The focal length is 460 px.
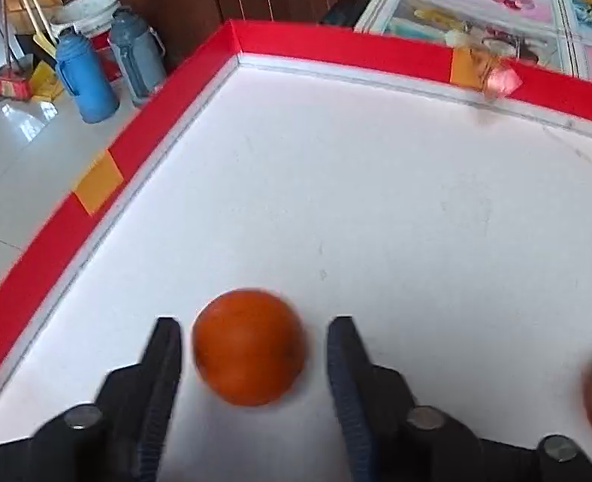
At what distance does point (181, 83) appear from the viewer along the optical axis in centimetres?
21.3

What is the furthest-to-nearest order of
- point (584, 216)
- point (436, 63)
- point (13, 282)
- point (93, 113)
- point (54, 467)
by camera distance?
1. point (93, 113)
2. point (436, 63)
3. point (584, 216)
4. point (13, 282)
5. point (54, 467)

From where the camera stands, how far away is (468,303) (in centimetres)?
15.1

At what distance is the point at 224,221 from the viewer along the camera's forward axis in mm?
184

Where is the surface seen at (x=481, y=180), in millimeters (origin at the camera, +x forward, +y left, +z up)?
(185, -80, 25)

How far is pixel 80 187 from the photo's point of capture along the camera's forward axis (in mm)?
169

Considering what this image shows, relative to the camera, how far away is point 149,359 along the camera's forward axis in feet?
0.320

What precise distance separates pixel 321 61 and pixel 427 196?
10.2cm

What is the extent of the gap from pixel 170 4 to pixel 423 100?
1445mm

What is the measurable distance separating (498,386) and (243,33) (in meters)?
0.213

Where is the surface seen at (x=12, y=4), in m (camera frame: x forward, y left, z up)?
(1.583, 1.254, 1.059)

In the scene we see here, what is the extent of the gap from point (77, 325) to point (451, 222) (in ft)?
0.489

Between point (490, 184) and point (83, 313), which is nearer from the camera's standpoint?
point (83, 313)

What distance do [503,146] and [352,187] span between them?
7.7cm

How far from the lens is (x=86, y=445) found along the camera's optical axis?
6.8 centimetres

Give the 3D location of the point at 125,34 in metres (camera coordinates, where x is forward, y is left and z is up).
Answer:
(1.320, 0.547, 0.671)

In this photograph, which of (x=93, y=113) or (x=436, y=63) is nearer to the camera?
(x=436, y=63)

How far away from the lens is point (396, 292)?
157 mm

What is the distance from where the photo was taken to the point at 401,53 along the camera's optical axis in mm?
215

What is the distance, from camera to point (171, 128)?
21.3cm

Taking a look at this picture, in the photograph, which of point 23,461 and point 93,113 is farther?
point 93,113

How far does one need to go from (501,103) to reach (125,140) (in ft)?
0.596

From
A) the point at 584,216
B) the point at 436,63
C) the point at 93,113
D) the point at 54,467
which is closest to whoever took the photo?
the point at 54,467
